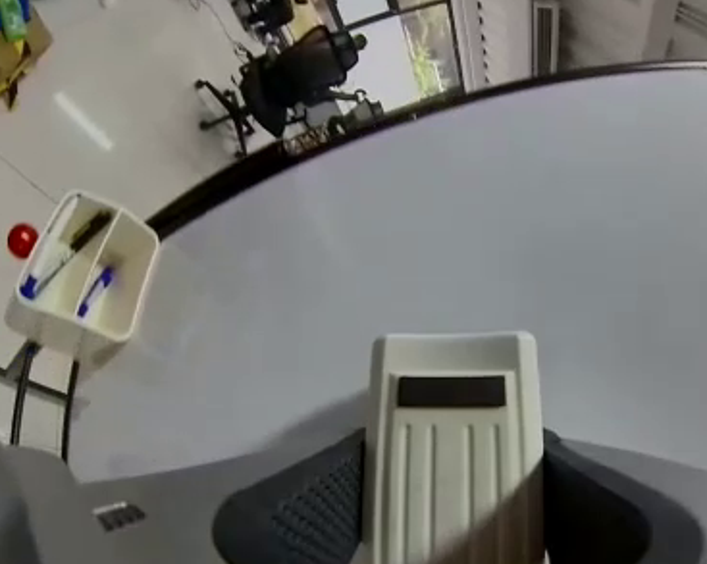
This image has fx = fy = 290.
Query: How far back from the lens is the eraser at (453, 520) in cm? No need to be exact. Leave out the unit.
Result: 7
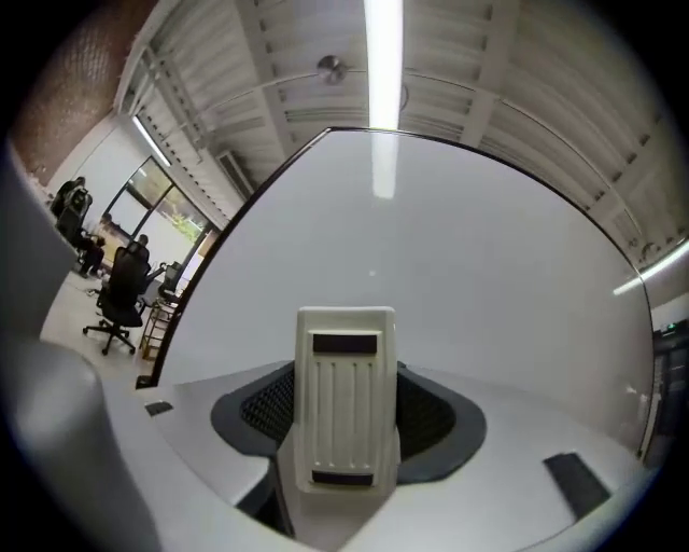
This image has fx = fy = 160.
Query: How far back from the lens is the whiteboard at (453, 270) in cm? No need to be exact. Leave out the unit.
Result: 13
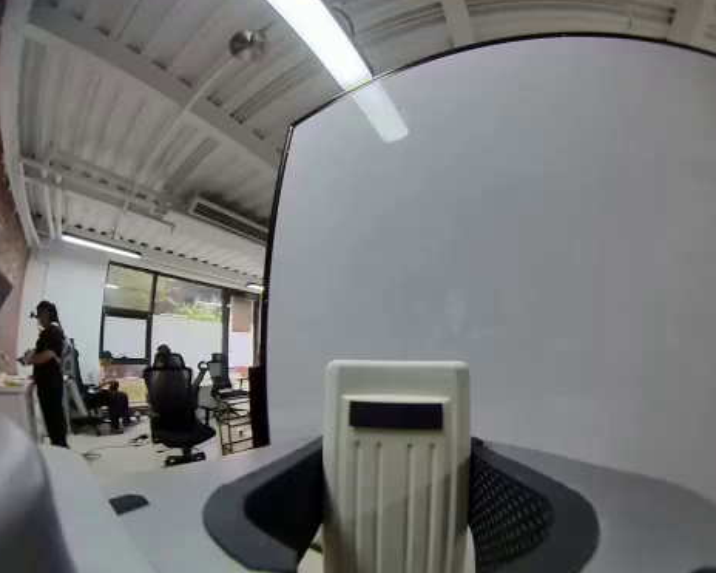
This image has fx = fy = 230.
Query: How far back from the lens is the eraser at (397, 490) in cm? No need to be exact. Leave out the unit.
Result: 6
